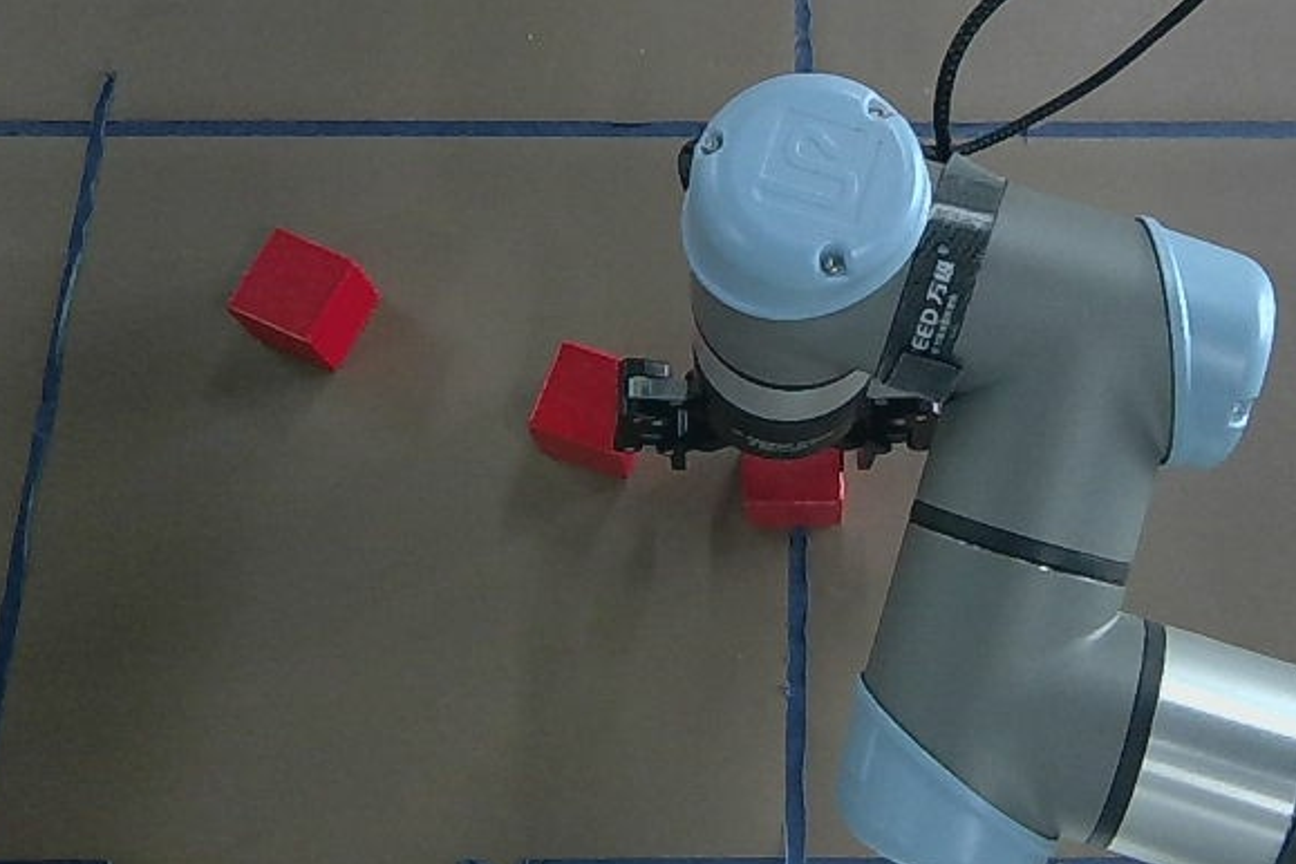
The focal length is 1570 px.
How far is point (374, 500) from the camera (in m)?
0.820
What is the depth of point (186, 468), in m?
0.824
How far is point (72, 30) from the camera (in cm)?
91.7
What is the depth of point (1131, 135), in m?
0.897
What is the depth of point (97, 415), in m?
0.830
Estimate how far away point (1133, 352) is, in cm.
49.4
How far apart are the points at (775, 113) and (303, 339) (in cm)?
43.0
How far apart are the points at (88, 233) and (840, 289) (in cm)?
56.6
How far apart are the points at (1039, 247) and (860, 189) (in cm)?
6.3
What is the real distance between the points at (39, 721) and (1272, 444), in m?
0.644
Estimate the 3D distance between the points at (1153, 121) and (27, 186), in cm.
64.2
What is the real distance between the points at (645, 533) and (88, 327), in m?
0.327
